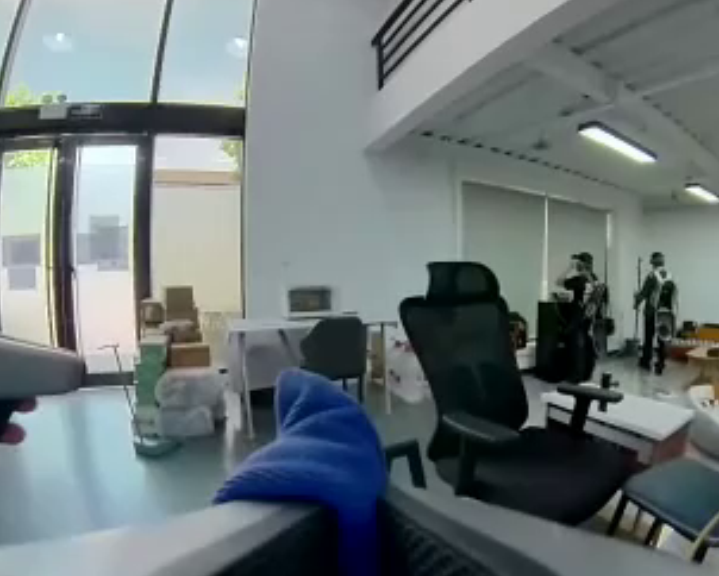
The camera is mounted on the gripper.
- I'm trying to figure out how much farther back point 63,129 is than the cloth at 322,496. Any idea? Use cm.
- 264 cm
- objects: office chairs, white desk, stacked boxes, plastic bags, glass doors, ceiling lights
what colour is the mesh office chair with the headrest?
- Black
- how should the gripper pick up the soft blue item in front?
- Pinch a raised fold, then lift
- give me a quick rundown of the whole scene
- It's a bright, high-ceilinged indoor space with tall glass doors on the left and a railed upper level on the right. A blue fabric-like item is up close at the bottom, with a headrest office chair to its right and a white desk behind. Boxes and wrapped bags are piled near the doors, and two figures stand in the background at right.
